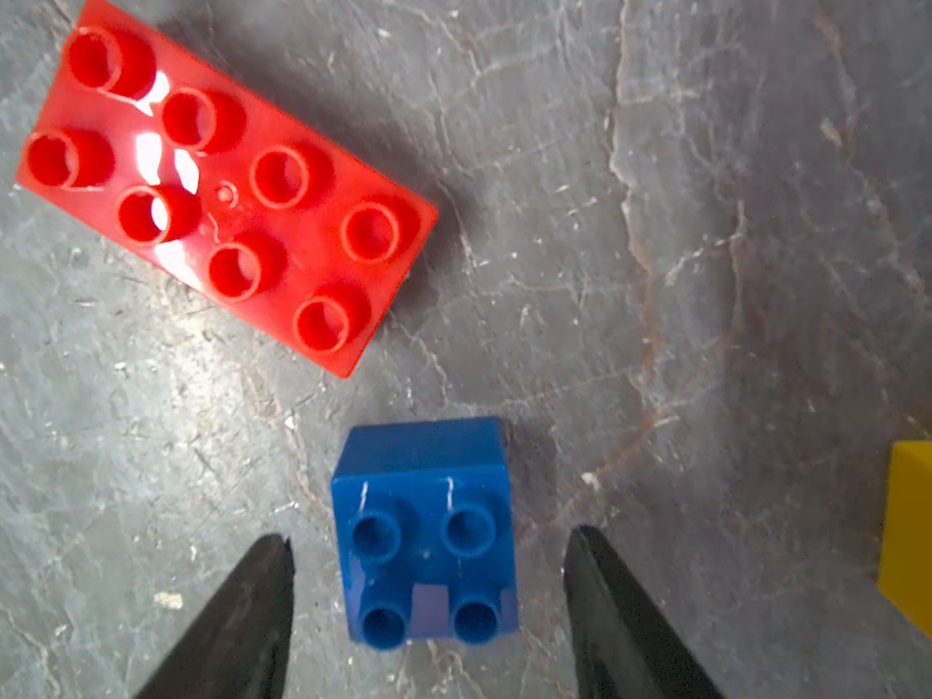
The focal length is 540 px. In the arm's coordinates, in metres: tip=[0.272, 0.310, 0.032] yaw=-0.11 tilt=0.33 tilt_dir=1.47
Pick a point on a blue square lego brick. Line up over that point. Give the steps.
Blue square lego brick: pixel (418, 485)
Spot straight below the gripper: (429, 582)
Gap right in the image ~ -0.003 m
Gap up in the image ~ 0.017 m
Image right, in the arm's axes = (cos(yaw), sin(yaw)) = (cos(-0.11), sin(-0.11)) = (0.994, -0.110)
Image up, in the arm's axes = (-sin(yaw), cos(yaw)) = (0.110, 0.994)
Move = gap right * image right + gap up * image up = -0.003 * (0.994, -0.110) + 0.017 * (0.110, 0.994) = (-0.001, 0.017) m
Goal = tip + move = (0.272, 0.310) + (-0.001, 0.017) = (0.271, 0.327) m
Length of the move = sqrt((-0.001)**2 + 0.017**2) = 0.017 m
Lined up to begin with (within 0.02 m)? 0.017 < 0.02, so yes
